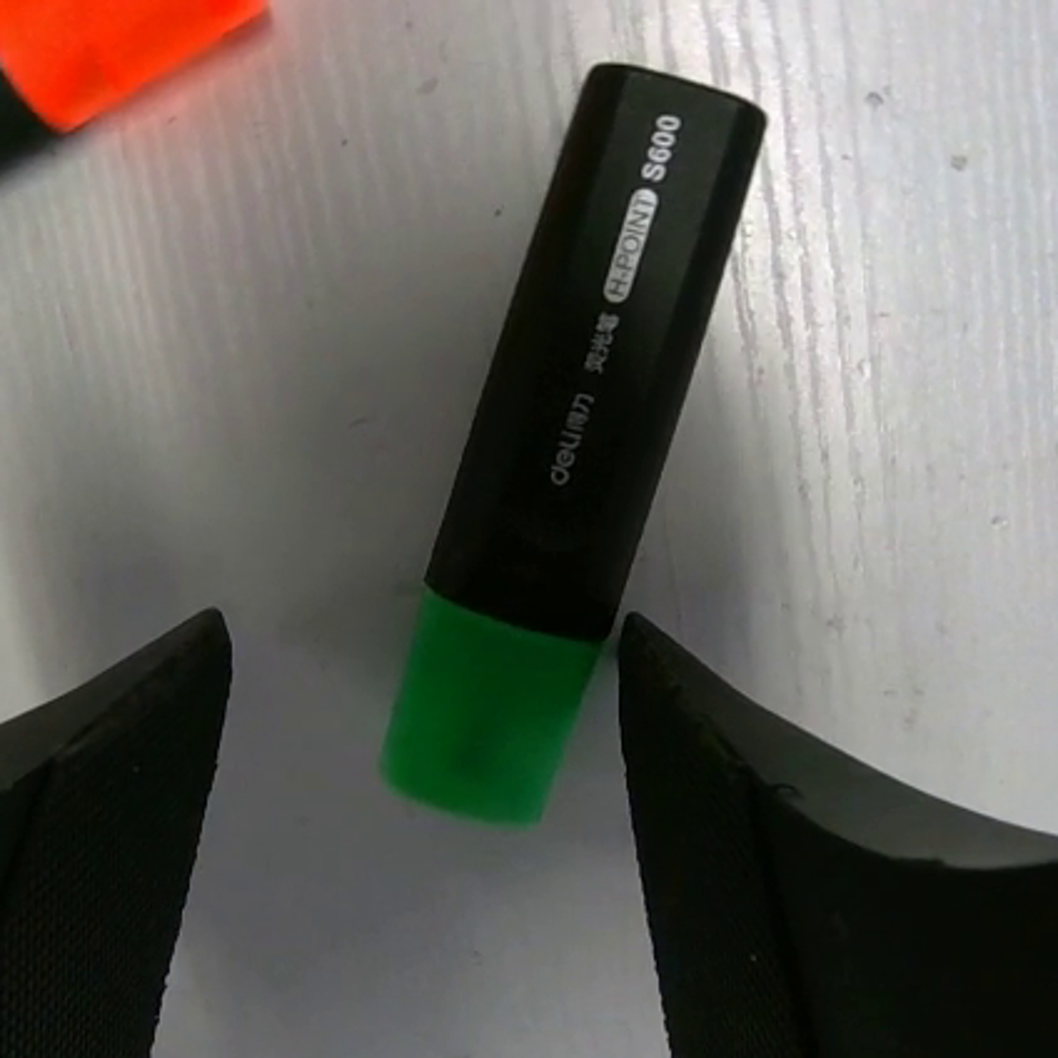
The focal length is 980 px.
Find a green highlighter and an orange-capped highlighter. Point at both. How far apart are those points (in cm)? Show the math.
Green highlighter: at (607, 318), depth ≈ 12.6 cm
Orange-capped highlighter: at (21, 23), depth ≈ 11.9 cm
Difference across the image ≈ 8.1 cm
Depth difference = 12.6 - 11.9 = 0.7 cm
Distance = sqrt(difference across the image^2 + depth difference^2) = sqrt(8.1^2 + 0.7^2) = 8.1 cm
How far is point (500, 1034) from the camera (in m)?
0.173
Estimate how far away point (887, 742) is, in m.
0.150
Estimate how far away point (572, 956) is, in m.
0.167
